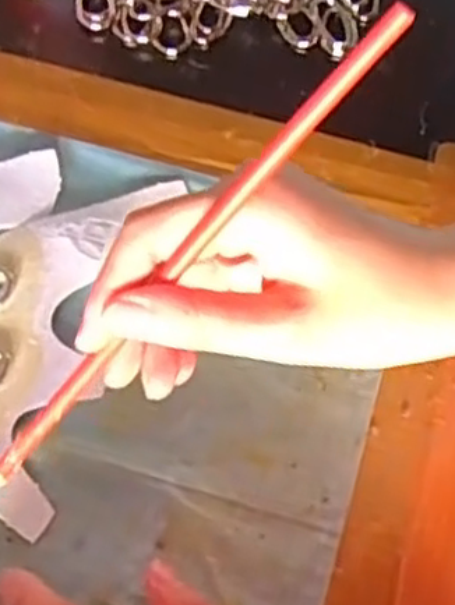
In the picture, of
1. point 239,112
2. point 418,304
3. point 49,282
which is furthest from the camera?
point 239,112

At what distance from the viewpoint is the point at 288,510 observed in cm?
36.4

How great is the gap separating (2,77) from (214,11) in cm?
11.4

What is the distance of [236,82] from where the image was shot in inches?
18.05

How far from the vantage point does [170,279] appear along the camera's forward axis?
285mm

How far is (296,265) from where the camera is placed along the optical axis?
281mm

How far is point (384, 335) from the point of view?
0.956 feet

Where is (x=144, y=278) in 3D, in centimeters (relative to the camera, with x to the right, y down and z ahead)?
(-2.5, -0.8, 28.7)

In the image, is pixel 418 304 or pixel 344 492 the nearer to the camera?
pixel 418 304

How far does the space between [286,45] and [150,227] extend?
0.740 feet

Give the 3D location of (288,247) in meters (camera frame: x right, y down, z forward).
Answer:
(0.019, -0.017, 0.280)

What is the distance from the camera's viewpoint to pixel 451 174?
42.9 centimetres

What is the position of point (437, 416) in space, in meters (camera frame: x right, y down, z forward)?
(0.086, 0.046, 0.377)

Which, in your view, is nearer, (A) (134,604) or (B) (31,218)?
(A) (134,604)

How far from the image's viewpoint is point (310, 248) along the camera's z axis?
0.913ft

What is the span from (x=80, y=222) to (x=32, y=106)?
2.99 inches

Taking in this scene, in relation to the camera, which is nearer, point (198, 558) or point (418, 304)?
point (418, 304)

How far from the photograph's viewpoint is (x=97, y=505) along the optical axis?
36.5 centimetres

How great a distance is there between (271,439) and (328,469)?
0.026m

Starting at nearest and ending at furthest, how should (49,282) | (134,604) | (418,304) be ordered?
(418,304) < (134,604) < (49,282)

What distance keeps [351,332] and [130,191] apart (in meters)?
0.174

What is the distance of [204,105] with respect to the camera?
17.78 inches

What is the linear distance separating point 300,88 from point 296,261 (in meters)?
0.195
